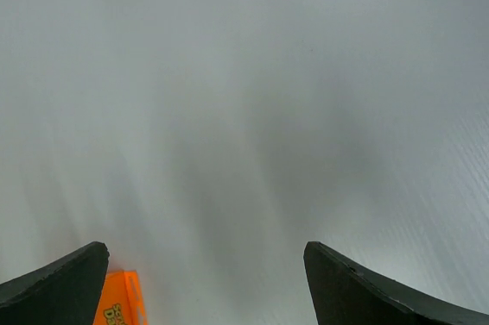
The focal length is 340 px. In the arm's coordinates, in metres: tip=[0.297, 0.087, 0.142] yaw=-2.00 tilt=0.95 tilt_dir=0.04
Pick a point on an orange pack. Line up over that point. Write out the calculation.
Orange pack: pixel (119, 323)
Where the gripper would land: (295, 220)
Gap right in the picture: about -0.169 m
Gap up in the picture: about -0.112 m
Picture right, in the arm's axes = (cos(yaw), sin(yaw)) = (cos(-2.00), sin(-2.00)) = (-0.416, -0.909)
Picture up, in the arm's axes = (-sin(yaw), cos(yaw)) = (0.909, -0.416)
Move = gap right * picture right + gap up * picture up = -0.169 * (-0.416, -0.909) + (-0.112) * (0.909, -0.416) = (-0.032, 0.200) m
New position = tip + move = (0.297, 0.087) + (-0.032, 0.200) = (0.265, 0.287) m
Length of the move = sqrt((-0.032)^2 + 0.200^2) = 0.203 m
Lined up already (within 0.02 m)? 0.203 >= 0.02, so no
